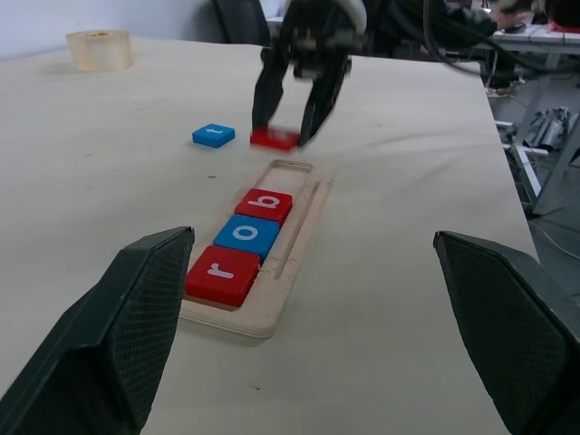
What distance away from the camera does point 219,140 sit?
0.347 meters

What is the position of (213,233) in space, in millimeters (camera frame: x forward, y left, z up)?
(228, 49, -9)

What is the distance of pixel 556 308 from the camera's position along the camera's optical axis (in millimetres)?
61

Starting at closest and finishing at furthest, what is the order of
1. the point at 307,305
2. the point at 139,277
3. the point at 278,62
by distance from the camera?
the point at 139,277, the point at 307,305, the point at 278,62

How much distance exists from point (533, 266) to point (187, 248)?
0.082 m

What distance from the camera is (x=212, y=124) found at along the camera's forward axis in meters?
0.372

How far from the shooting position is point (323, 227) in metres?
0.250

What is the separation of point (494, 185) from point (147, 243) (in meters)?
0.306

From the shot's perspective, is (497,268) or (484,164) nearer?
(497,268)

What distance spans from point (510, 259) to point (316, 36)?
216 mm

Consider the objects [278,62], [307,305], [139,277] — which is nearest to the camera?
[139,277]

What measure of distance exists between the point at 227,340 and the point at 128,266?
10.9cm

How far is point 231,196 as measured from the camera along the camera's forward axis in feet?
0.905

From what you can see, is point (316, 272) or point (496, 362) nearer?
point (496, 362)

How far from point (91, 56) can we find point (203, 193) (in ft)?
1.501

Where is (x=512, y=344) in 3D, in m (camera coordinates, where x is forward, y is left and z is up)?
(0.067, -0.043, -0.024)

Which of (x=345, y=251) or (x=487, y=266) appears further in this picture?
(x=345, y=251)

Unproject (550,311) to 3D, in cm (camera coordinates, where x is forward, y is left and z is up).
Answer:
(6.1, -4.5, -1.6)

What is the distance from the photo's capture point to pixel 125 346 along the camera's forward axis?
2.43 inches

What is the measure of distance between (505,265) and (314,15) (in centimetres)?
22.2

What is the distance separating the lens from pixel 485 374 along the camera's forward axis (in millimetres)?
77

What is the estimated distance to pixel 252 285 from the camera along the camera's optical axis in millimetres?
183

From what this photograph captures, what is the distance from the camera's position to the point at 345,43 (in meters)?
0.246
